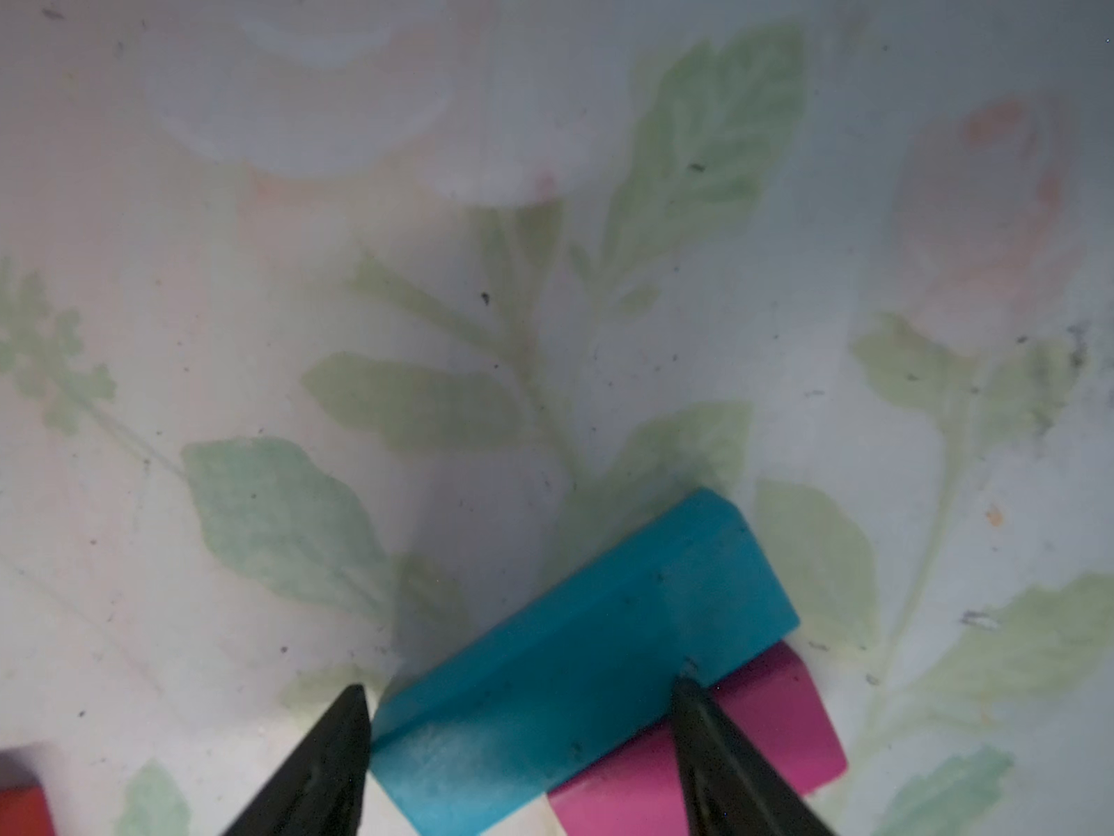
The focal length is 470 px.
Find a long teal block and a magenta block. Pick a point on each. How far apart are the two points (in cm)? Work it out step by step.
Long teal block: at (536, 701), depth: about 9.4 cm
Magenta block: at (624, 796), depth: about 9.8 cm
Gap across the image: about 2.8 cm
Depth gap = 9.8 - 9.4 = 0.4 cm
Distance = sqrt(gap across the image^2 + depth gap^2) = sqrt(2.8^2 + 0.4^2) = 2.8 cm
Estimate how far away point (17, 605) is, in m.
0.10
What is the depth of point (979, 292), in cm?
10.1
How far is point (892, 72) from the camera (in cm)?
9.5
